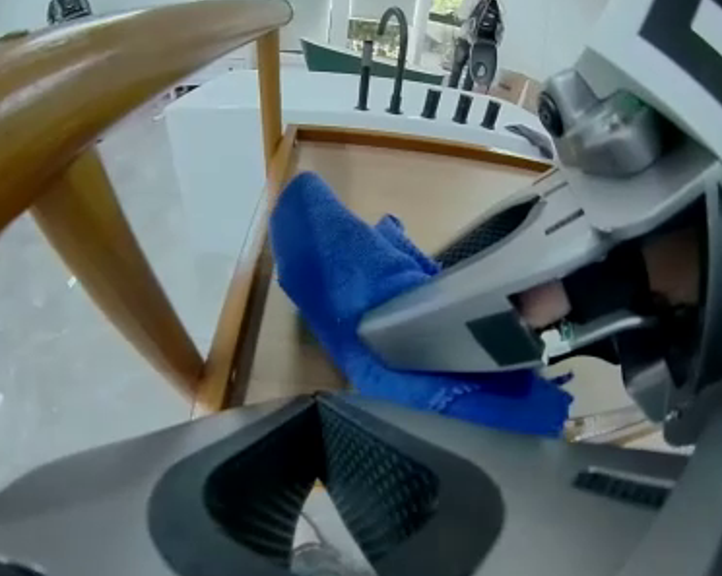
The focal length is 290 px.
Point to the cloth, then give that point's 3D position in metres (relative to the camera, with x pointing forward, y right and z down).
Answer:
(356,274), at (0.121, -0.002, -0.005)

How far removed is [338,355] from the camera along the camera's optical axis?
0.132 m

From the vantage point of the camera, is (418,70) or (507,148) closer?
(507,148)

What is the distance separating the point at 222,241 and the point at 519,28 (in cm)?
408.0

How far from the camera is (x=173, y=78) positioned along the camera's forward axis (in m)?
0.061

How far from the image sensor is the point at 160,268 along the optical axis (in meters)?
0.967

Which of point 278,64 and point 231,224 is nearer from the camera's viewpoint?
point 278,64

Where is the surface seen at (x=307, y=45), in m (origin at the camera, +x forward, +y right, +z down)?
(1.779, -0.353, -1.859)

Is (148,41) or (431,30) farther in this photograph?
(431,30)

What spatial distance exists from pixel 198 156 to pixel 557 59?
4.415 m

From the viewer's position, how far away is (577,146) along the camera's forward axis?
8.1 centimetres

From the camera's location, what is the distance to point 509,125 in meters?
0.895

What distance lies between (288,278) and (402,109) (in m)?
0.860

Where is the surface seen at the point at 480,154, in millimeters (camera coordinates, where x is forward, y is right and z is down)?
(301, 137, -144)

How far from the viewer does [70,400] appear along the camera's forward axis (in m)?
0.587

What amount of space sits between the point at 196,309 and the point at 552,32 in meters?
4.611

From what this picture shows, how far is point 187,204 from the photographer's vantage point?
0.844 m

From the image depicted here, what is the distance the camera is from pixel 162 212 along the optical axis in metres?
1.177
